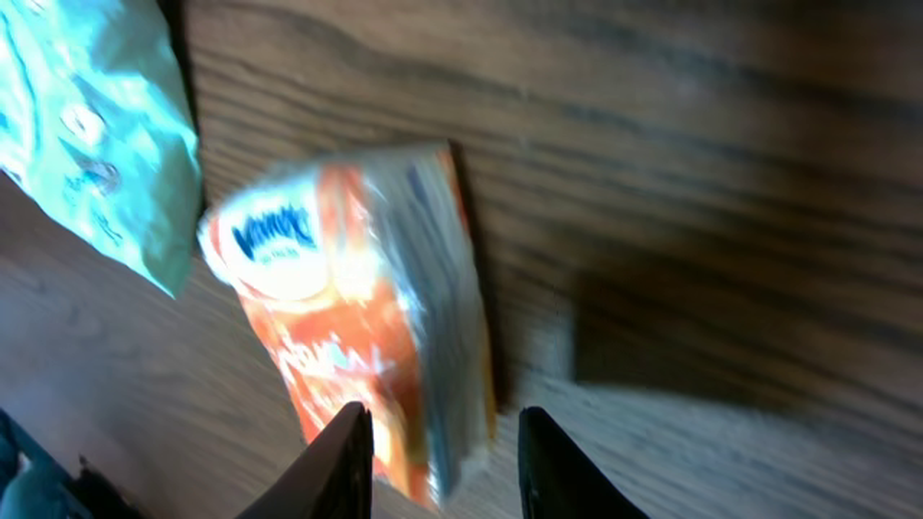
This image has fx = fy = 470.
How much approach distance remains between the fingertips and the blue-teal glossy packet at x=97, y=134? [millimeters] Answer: 57
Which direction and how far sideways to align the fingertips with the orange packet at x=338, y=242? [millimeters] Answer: left by 21
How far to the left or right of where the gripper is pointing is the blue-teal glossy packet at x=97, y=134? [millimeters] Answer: left by 99
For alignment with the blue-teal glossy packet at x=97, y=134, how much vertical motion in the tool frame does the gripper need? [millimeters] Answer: up by 49
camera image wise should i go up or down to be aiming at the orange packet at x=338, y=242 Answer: up
